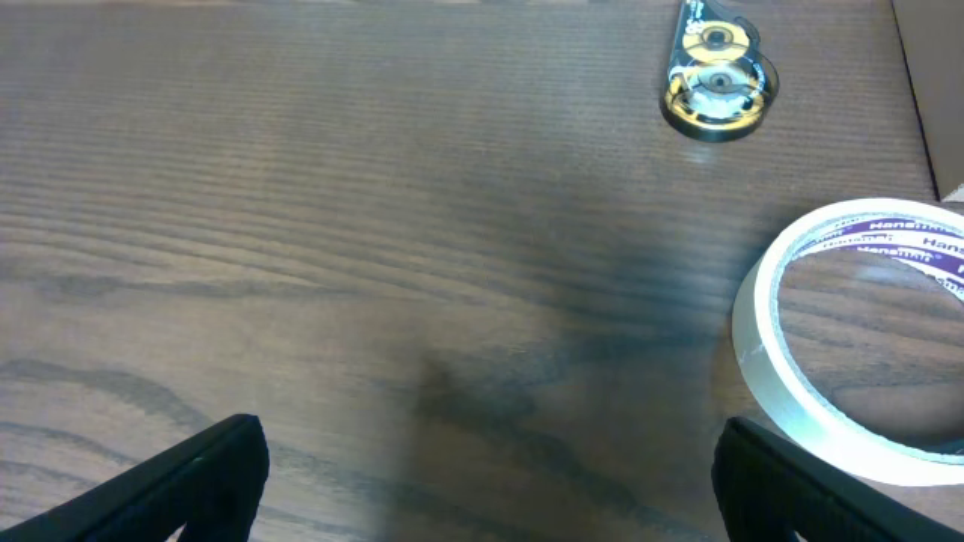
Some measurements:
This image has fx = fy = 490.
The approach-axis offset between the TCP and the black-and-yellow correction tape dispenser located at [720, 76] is 15.9 centimeters.
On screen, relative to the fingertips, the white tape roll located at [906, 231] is higher.
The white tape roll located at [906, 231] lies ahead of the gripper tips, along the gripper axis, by 8.7 centimeters.
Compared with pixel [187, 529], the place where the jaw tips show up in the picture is higher.
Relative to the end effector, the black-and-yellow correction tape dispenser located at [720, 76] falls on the right.
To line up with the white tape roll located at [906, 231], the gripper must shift right.
